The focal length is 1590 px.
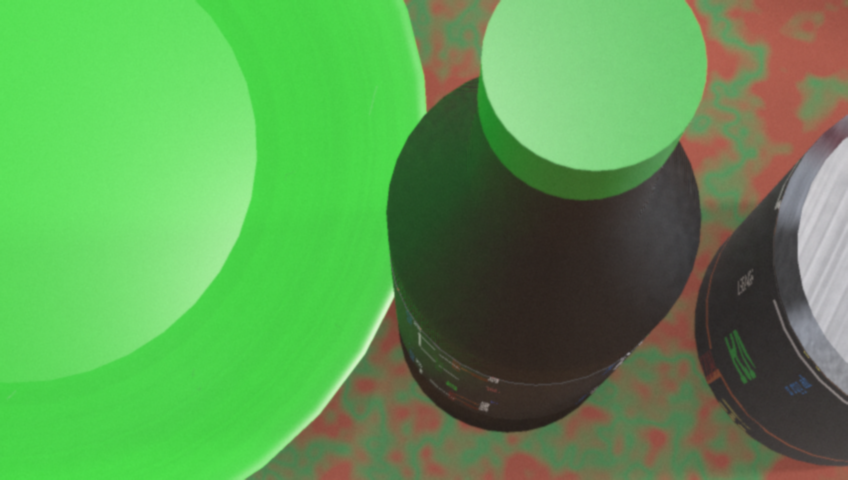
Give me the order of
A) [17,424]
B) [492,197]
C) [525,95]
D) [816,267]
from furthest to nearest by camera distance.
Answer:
[17,424] → [816,267] → [492,197] → [525,95]

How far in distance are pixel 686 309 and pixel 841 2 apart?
10.1cm

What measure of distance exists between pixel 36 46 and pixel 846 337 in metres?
0.244

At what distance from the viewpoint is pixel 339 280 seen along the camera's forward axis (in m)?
0.423

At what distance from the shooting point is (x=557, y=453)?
0.431 meters

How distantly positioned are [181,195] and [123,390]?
0.056 metres

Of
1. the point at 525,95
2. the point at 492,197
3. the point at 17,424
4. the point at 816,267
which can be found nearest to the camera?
the point at 525,95

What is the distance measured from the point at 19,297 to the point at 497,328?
194 mm

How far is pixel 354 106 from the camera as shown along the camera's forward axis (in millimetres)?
435

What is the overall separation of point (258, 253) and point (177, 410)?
48 mm

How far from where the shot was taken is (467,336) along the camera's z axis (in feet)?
0.962

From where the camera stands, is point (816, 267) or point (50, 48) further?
point (50, 48)

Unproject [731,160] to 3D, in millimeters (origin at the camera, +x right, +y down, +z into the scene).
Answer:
(86, -22, 447)

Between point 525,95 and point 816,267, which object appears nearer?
point 525,95

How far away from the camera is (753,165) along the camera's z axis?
44.7 centimetres

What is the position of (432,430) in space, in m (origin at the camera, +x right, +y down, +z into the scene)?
(0.002, 0.052, 0.432)

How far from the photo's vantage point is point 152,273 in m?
0.437

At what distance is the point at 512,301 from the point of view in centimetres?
27.6

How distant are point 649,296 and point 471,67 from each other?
0.178 meters

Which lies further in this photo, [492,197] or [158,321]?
[158,321]

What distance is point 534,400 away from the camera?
349 mm

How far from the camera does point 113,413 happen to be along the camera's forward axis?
424 mm

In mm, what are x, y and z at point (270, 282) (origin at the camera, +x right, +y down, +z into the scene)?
(-42, 12, 431)
